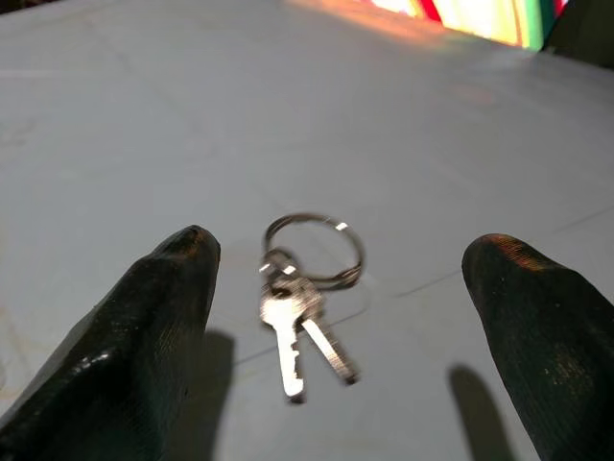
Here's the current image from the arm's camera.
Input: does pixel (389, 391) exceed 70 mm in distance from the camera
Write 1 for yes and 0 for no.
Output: 1
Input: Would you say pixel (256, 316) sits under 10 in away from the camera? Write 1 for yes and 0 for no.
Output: 1
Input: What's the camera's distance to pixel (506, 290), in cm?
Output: I'd say 8.0 cm.
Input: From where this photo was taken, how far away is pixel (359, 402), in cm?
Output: 11.2 cm, roughly.
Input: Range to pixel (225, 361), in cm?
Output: It's about 11.7 cm away.
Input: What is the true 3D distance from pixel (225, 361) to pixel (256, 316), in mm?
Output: About 18 mm apart.
